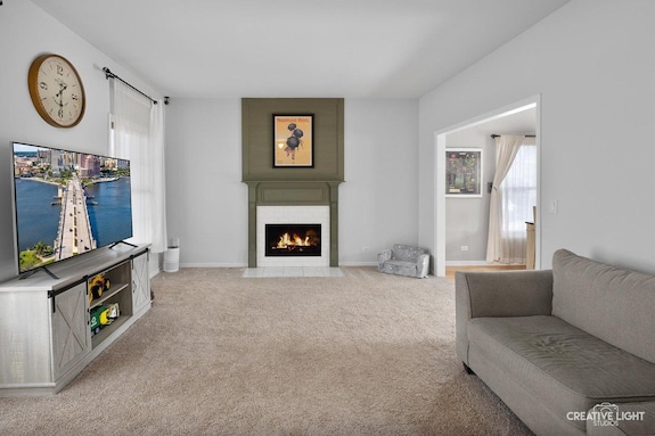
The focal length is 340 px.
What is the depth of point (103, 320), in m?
3.02
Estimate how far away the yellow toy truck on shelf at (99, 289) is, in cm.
305.9
